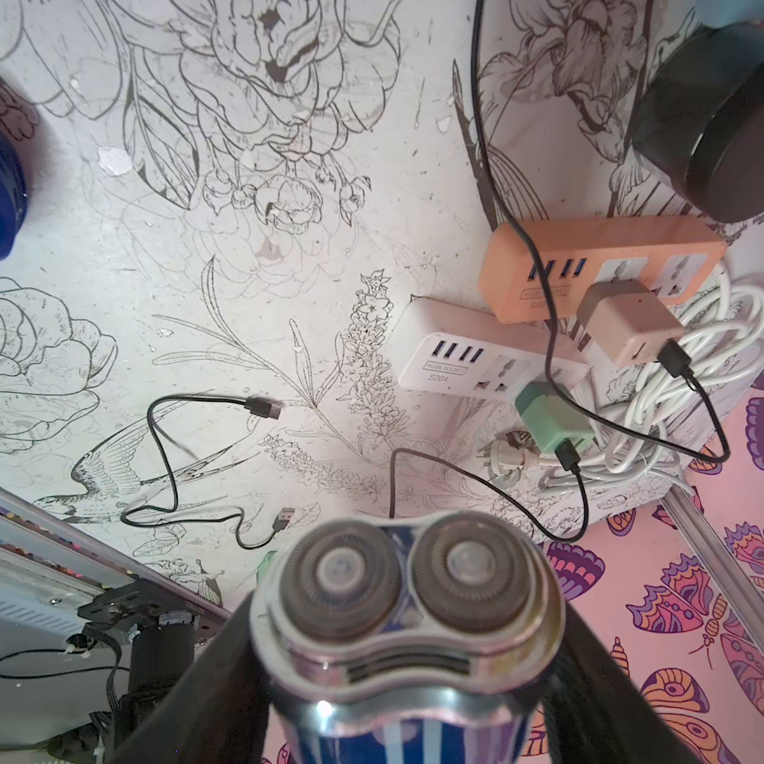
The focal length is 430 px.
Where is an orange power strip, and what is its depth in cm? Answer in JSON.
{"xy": [668, 253], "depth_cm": 26.8}
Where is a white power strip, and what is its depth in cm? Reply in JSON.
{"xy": [456, 354], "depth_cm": 27.7}
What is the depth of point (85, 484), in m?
0.309
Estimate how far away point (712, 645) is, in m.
0.671
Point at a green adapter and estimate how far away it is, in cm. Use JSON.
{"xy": [553, 423], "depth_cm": 30.3}
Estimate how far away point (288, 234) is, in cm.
22.1
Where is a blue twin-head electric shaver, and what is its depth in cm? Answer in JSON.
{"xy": [409, 616], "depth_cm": 6.6}
